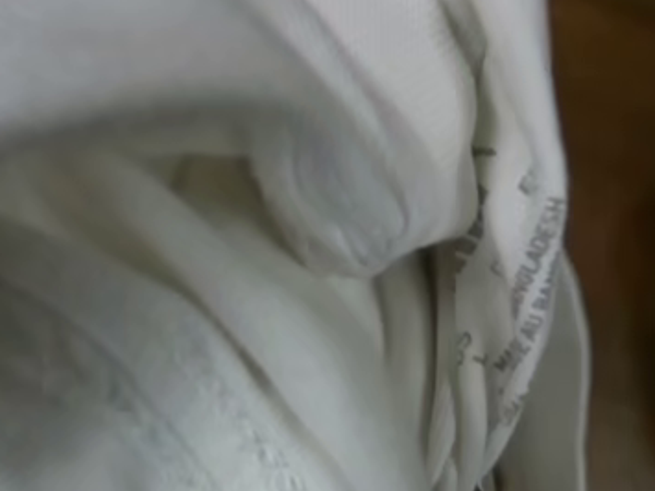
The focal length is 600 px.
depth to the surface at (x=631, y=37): 14 inches
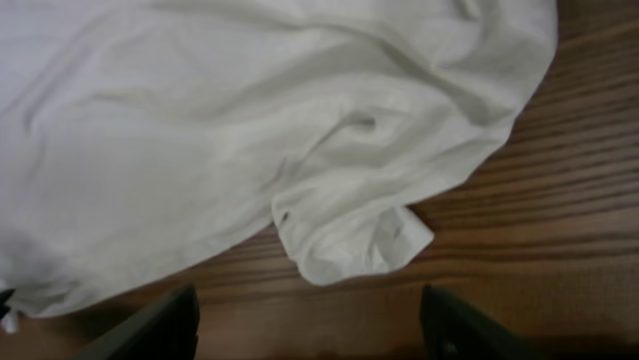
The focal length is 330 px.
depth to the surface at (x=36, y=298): 15 inches
